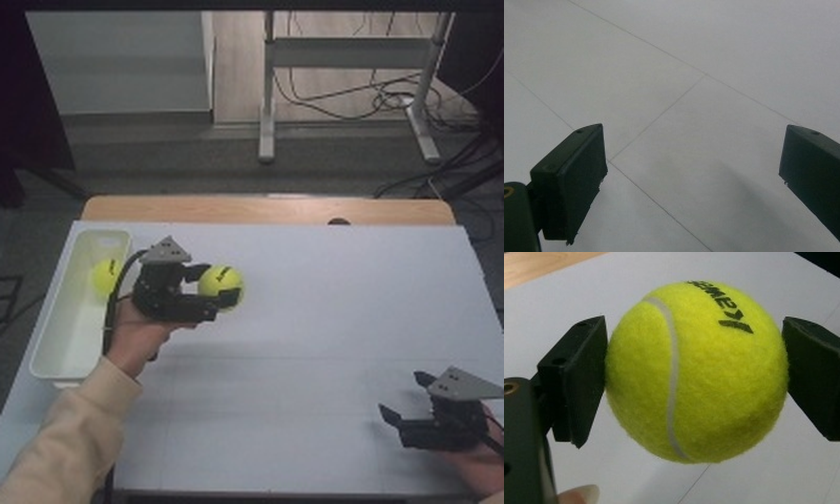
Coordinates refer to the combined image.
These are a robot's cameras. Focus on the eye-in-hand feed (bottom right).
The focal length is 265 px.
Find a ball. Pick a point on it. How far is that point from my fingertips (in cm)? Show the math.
Where the fingertips would meet: pixel (688, 346), depth ≈ 10.8 cm
Ball: pixel (696, 372), depth ≈ 6.5 cm
Ahead = object depth - fingertip depth = 6.5 - 10.8 = -4.3 cm
Right of the fingertips ≈ 0.0 cm
Down from the fingertips ≈ 0.8 cm
Total distance = √(ahead² + right² + down²) = √((-4.3)² + 0.0² + 0.8²) = 4.4 cm
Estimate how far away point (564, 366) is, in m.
0.069
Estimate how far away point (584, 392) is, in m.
0.078
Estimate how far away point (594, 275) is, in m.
0.359
